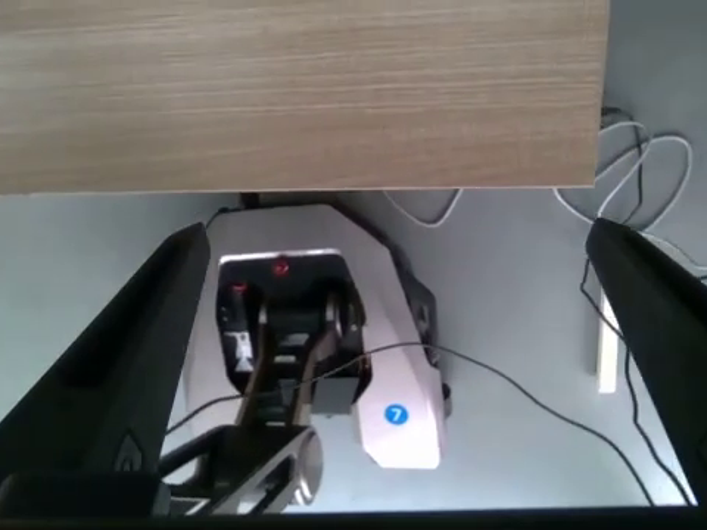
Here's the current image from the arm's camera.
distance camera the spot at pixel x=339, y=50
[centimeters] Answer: approximately 33.7 cm
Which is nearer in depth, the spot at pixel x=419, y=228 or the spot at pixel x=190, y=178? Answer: the spot at pixel x=190, y=178
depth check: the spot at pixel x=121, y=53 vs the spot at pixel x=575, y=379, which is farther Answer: the spot at pixel x=575, y=379
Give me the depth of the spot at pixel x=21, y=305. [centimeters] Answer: approximately 131.4 cm
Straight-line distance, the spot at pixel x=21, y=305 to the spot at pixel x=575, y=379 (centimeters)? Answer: approximately 142.9 cm
